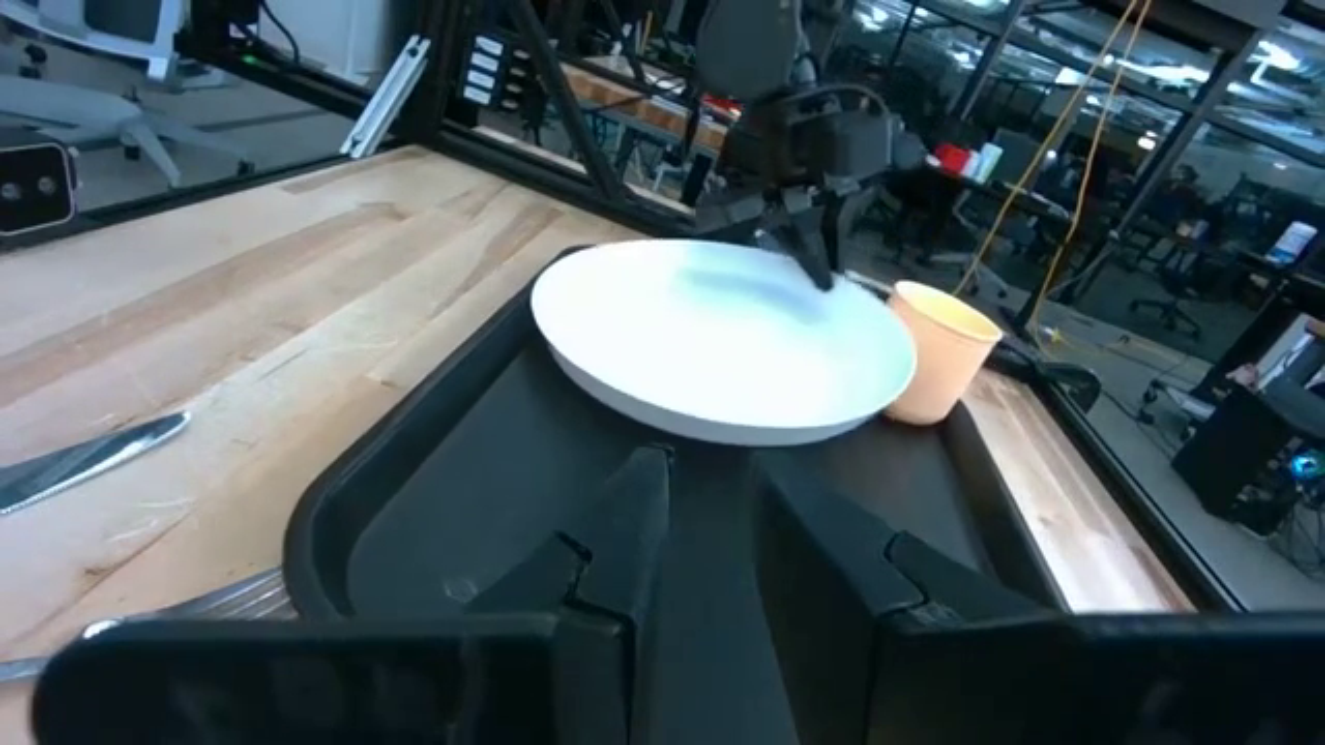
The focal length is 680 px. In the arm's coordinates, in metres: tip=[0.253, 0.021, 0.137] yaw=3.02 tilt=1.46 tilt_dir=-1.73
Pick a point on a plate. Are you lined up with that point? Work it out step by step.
Plate: pixel (738, 359)
Spot straight below the gripper: below the picture
Error right in the picture ≈ 0.081 m
Error up in the picture ≈ 0.333 m
Picture right, in the arm's axes = (cos(yaw), sin(yaw)) = (cos(3.02), sin(3.02)) = (-0.993, 0.121)
Picture up, in the arm's axes = (-sin(yaw), cos(yaw)) = (-0.121, -0.993)
Move = error right × picture right + error up × picture up = 0.081 × (-0.993, 0.121) + 0.333 × (-0.121, -0.993) = (-0.121, -0.321) m
New position = tip + move = (0.253, 0.021) + (-0.121, -0.321) = (0.132, -0.300) m
Length of the move = √((-0.121)² + (-0.321)²) = 0.343 m
Lined up (within 0.02 m)? 0.343 ≥ 0.02, so no
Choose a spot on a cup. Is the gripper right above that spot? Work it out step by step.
Cup: pixel (955, 332)
Spot straight below the gripper: below the picture
Error right in the picture ≈ 0.231 m
Error up in the picture ≈ 0.358 m
Picture right, in the arm's axes = (cos(yaw), sin(yaw)) = (cos(3.02), sin(3.02)) = (-0.993, 0.121)
Picture up, in the arm's axes = (-sin(yaw), cos(yaw)) = (-0.121, -0.993)
Move = error right × picture right + error up × picture up = 0.231 × (-0.993, 0.121) + 0.358 × (-0.121, -0.993) = (-0.273, -0.328) m
New position = tip + move = (0.253, 0.021) + (-0.273, -0.328) = (-0.020, -0.307) m
Length of the move = √((-0.273)² + (-0.328)²) = 0.427 m
Lined up (within 0.02 m)? 0.427 ≥ 0.02, so no
